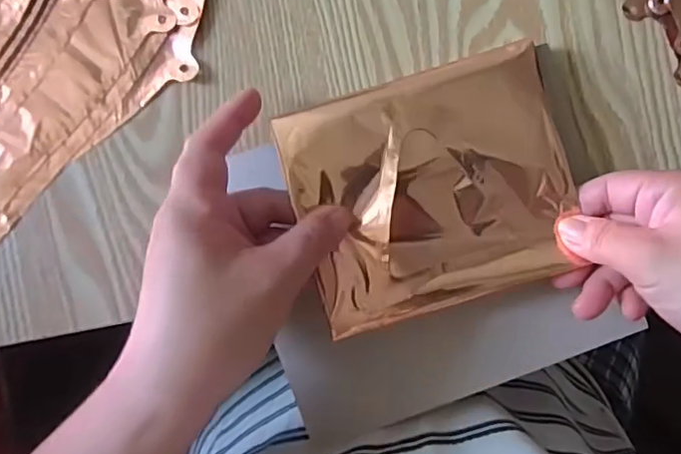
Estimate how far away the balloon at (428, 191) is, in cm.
30.1
